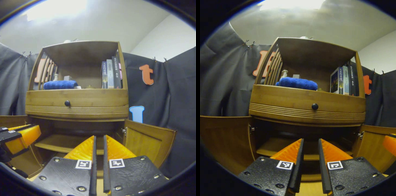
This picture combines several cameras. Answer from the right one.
Query: The point at (325, 102) further away than the point at (358, 74)?
Result: no
Query: The blue towel seen at (297, 83) further away than the point at (319, 131)?
Result: no
Query: The point at (238, 82) further away than the point at (254, 141)?
Result: yes
